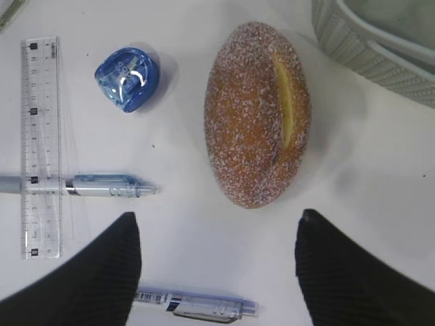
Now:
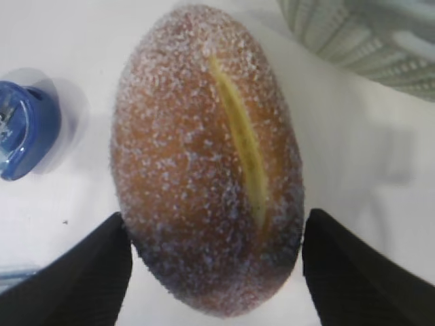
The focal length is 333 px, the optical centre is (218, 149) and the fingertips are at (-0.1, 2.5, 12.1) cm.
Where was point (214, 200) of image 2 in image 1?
[268, 126]
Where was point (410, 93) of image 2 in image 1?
[378, 83]
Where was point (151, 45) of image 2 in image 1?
[241, 40]
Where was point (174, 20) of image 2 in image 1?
[250, 28]
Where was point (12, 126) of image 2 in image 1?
[133, 77]
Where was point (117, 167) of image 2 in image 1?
[216, 102]
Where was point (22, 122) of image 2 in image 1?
[142, 75]
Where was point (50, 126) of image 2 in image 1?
[155, 82]
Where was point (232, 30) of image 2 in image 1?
[284, 41]
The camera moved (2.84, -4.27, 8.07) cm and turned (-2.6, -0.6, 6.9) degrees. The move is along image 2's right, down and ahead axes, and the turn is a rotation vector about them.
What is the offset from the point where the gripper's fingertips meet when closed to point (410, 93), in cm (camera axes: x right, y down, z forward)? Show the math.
Match in image 1: (378, 83)
Lens distortion: small
Without the rotation = (378, 83) rotated by (2.6, 0.6, -6.9) degrees = (374, 47)
Shift in y = 47 - 93 = -46 px
Pixels from centre = 47 - 149 = -102 px
Depth = (focal length * move down - pixels from centre * move ahead) / shift = (333 * (-4.27) - (-102) * 8.07) / (-46) = (-1421.91 - (-823.14)) / (-46) = -598.77 / (-46) = 13.0 cm
Right of the camera = (x - centre x) * depth / focal length = (410 - 218) * 13.0 / 333 = 7.5 cm
Down from the camera = (y - centre y) * depth / focal length = (93 - 149) * 13.0 / 333 = -2.2 cm
Offset = (right, down, depth) - fingertips = (7.5, -2.2, 13.0) - (-0.1, 2.5, 12.1) = (7.6, -4.7, 0.9) cm
Between the fingers? no
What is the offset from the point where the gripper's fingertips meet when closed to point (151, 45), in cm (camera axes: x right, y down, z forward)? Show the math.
Match in image 1: (241, 40)
Lens distortion: small
Without the rotation = (241, 40) rotated by (2.6, 0.6, -6.9) degrees = (230, 21)
Shift in x = 230 - 151 = 79 px
Pixels from centre = 230 - 218 = 12 px
Depth = (focal length * move right - pixels from centre * move ahead) / shift = (333 * 2.84 - 12 * 8.07) / 79 = (945.72 - 96.84) / 79 = 848.88 / 79 = 10.7 cm
Right of the camera = (x - centre x) * depth / focal length = (151 - 218) * 10.7 / 333 = -2.2 cm
Down from the camera = (y - centre y) * depth / focal length = (45 - 149) * 10.7 / 333 = -3.3 cm
Offset = (right, down, depth) - fingertips = (-2.2, -3.3, 10.7) - (-0.1, 2.5, 12.1) = (-2.1, -5.8, -1.4) cm
Between the fingers? no
